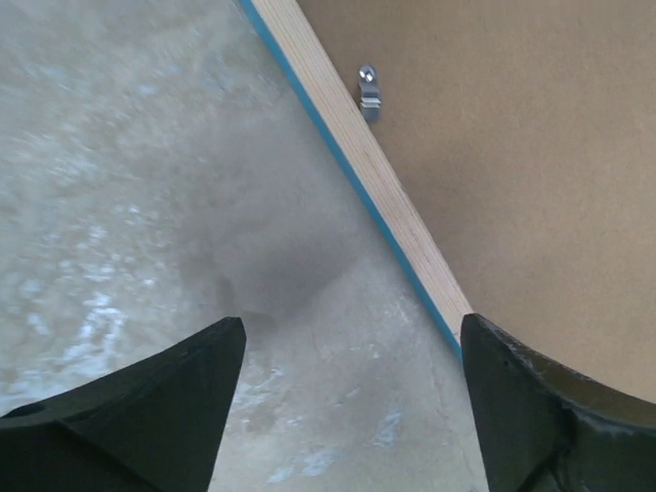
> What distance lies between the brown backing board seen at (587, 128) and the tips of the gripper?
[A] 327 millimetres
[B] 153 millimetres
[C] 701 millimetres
B
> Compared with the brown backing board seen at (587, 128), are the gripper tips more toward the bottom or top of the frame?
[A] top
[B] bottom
B
